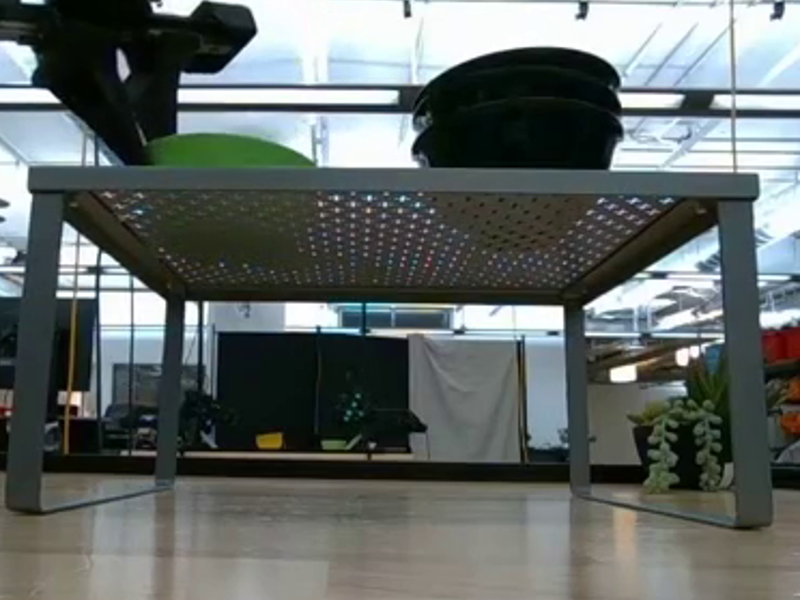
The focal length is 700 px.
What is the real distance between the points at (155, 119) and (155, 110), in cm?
0.5
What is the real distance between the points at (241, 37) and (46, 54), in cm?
13.2
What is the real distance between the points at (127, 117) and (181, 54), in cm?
5.3
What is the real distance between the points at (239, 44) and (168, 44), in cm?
7.0
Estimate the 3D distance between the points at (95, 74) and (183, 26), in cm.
8.4
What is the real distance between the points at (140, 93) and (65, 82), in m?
0.04
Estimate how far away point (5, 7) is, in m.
0.33
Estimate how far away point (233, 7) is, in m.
0.42
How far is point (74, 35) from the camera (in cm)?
35.8
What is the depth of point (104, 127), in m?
0.40
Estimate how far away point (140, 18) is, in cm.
40.1
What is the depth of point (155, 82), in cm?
40.7
